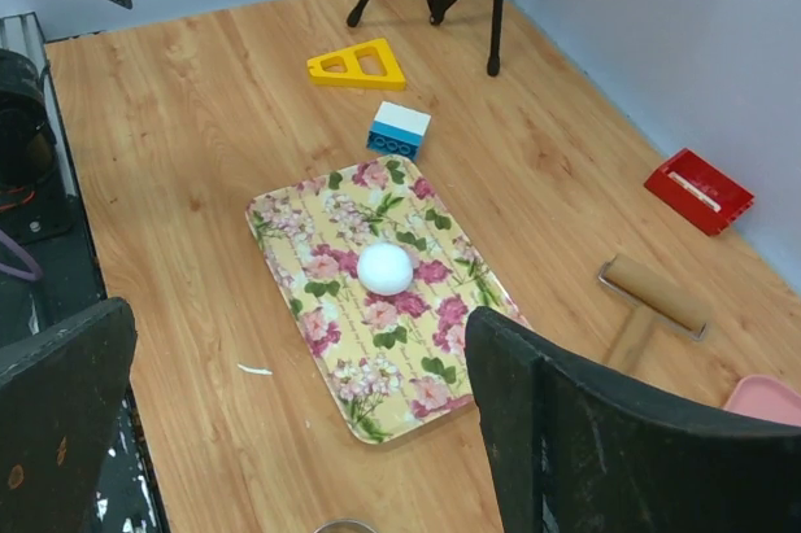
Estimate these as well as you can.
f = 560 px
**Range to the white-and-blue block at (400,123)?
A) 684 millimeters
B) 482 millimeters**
A) 684 millimeters

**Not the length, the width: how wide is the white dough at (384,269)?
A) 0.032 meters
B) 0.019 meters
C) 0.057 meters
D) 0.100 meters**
C) 0.057 meters

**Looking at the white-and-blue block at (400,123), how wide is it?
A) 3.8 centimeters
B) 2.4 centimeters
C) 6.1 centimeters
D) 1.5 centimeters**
C) 6.1 centimeters

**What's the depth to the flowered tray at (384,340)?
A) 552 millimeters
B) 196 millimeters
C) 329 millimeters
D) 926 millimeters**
A) 552 millimeters

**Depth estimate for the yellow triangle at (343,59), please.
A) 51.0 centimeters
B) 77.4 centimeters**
B) 77.4 centimeters

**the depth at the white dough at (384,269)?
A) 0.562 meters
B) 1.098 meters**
A) 0.562 meters

